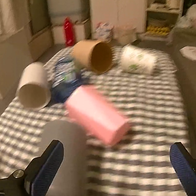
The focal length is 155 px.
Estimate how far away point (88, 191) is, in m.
0.184
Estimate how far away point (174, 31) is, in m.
1.030
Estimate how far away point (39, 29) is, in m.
1.637
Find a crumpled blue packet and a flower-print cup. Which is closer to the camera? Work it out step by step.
Crumpled blue packet: pixel (64, 80), depth ≈ 27.0 cm
Flower-print cup: pixel (138, 60), depth ≈ 36.5 cm
Depths: 27.0 < 36.5
Closer to the camera: crumpled blue packet
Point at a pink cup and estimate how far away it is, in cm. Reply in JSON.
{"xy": [98, 116], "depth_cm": 22.3}
